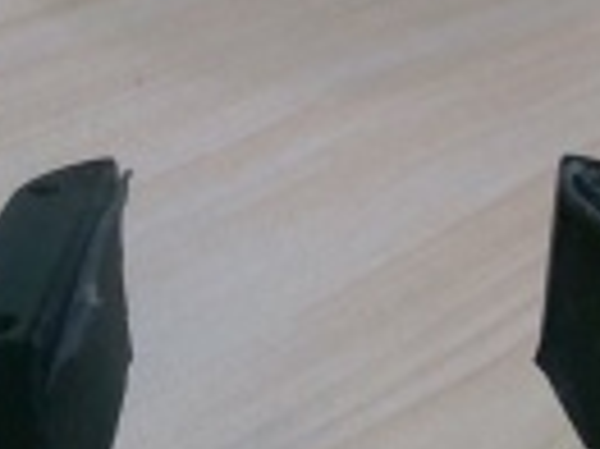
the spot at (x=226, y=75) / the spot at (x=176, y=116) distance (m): 0.017
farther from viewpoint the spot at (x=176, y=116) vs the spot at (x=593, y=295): spot at (x=176, y=116)
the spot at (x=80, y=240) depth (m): 0.089
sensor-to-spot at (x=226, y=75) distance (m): 0.213
